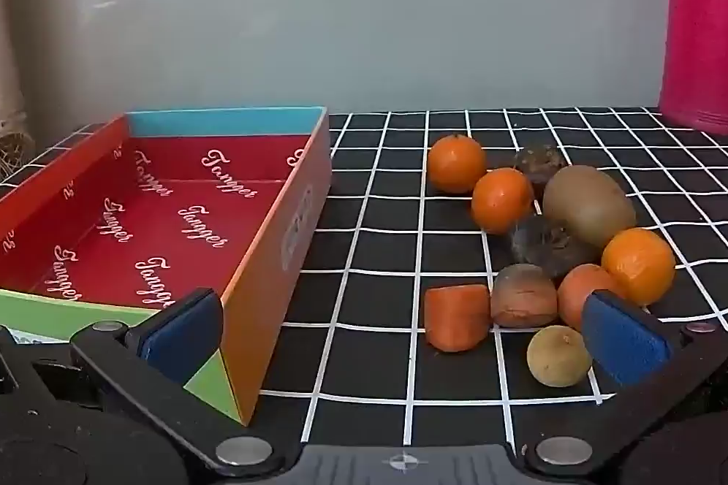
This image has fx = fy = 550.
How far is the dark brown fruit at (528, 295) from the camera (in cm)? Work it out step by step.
True size ≈ 3.1 cm
Edge pixels: (490, 295), (557, 295)
Apparent size = 557 - 490 = 67 px
Depth = focal length * true size / apparent size = 550 * 3.1 / 67 = 25.4 cm
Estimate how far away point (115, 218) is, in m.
0.353
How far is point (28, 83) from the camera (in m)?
0.602
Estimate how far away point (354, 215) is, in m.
0.363
